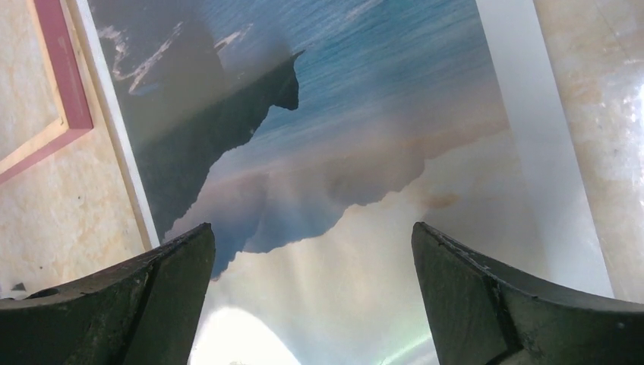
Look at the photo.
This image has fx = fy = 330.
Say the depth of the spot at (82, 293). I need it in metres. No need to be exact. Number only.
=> 0.07
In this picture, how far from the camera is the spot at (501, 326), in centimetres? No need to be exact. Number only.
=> 8
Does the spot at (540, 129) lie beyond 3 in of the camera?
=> yes
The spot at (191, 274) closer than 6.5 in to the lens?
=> yes
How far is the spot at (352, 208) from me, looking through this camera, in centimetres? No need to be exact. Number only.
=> 17
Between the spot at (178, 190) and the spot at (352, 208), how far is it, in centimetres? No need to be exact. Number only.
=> 15
